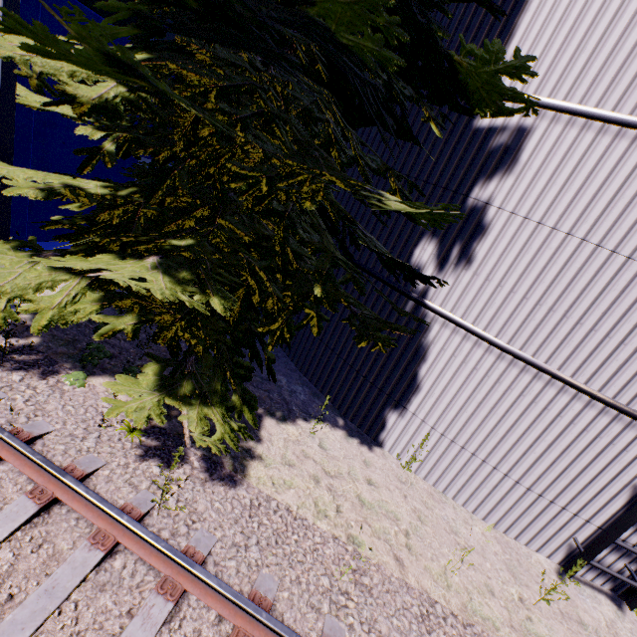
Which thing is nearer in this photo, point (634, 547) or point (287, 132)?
point (287, 132)

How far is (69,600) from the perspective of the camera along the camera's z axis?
2.60 metres

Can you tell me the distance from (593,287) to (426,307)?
7.12 feet

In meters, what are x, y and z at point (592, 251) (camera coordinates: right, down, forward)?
(3.60, -0.88, 4.18)

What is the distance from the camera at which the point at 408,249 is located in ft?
18.1

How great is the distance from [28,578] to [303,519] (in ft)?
8.91

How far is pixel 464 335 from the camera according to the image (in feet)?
16.7

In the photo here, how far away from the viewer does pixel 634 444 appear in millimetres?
4461

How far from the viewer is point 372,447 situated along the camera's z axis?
599cm

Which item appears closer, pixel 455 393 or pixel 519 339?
pixel 519 339

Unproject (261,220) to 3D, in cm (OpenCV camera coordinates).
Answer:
(-103, -177, 573)

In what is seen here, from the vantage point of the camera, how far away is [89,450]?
12.2 ft

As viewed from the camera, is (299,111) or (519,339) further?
(519,339)

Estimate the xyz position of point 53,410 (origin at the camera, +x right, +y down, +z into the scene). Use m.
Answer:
(-3.32, 1.15, 3.98)

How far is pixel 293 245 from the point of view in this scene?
5.94 metres

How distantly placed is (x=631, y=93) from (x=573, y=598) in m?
6.96

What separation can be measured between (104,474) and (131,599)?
4.26 feet

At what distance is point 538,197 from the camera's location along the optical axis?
14.4ft

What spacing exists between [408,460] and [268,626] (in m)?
3.72

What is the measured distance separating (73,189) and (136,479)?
4.02 metres

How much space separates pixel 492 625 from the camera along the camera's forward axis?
3.93m
